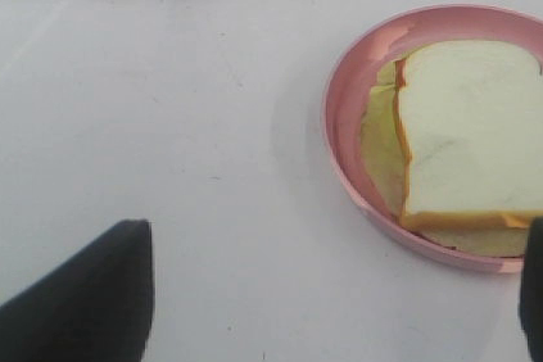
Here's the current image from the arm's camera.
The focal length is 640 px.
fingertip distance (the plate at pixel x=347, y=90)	33 cm
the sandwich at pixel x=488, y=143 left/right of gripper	right
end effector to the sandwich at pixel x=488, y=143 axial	24 cm
